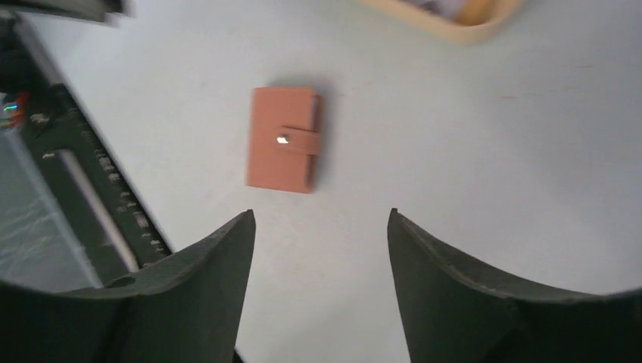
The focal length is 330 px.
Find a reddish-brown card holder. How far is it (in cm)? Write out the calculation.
Pixel: (286, 121)
Edges: (280, 190), (289, 88)
Apparent span = √((289 − 280)² + (190 − 88)²) = 102 px
Real span ≈ 10.2 cm
Depth = focal length × real span ÷ apparent span = 330 × 10.2 ÷ 102 = 33.0 cm
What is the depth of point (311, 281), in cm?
35.3
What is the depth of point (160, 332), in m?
0.063
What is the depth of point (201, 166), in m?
0.396
